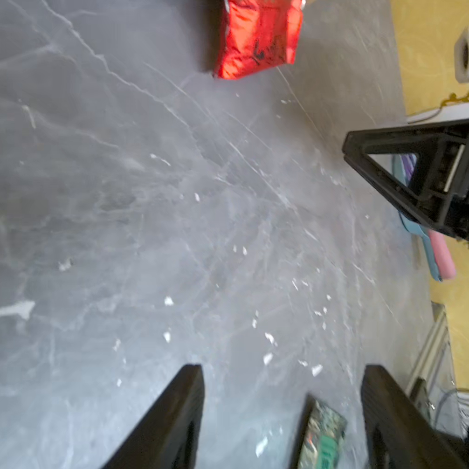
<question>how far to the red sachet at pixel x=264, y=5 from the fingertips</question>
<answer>Something like 0.201 m.</answer>
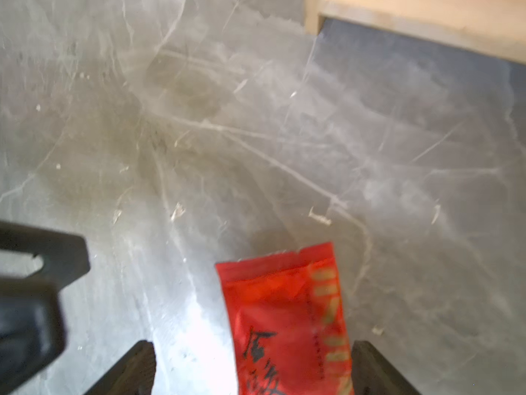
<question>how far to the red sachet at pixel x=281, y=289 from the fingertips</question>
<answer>Something like 0.028 m.</answer>
